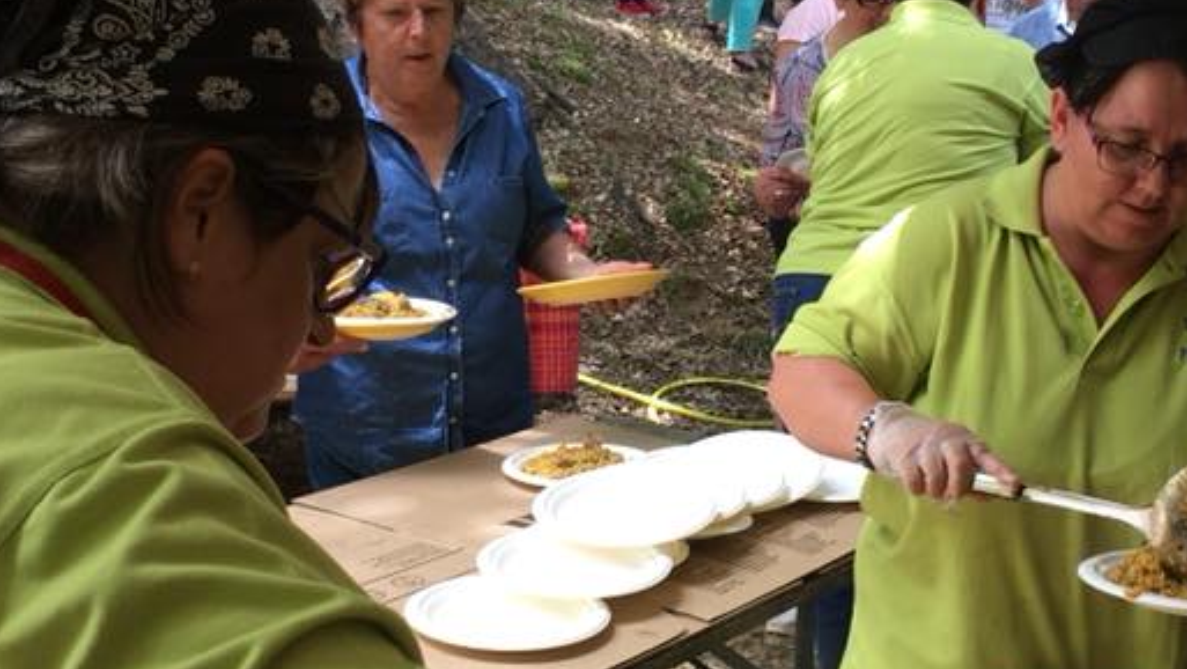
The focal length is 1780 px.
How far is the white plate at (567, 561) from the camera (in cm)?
317.8
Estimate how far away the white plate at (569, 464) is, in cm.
373.0
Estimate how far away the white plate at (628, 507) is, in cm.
339.3
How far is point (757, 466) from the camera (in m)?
3.746
